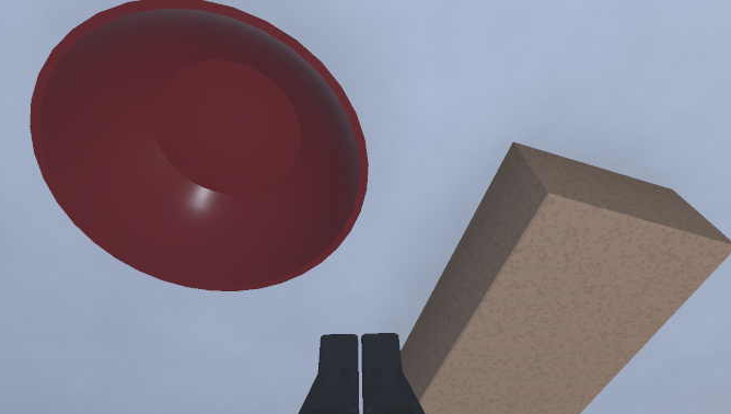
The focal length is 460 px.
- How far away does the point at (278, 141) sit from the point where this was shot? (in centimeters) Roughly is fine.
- about 19 centimeters
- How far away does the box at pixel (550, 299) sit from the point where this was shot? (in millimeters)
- about 190 millimeters
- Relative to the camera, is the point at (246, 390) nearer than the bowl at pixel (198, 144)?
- no
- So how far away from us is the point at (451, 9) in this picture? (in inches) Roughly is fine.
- about 7 inches
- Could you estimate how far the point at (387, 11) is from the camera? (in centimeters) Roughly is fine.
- about 17 centimeters
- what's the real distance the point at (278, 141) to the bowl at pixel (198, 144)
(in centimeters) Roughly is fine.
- about 3 centimeters
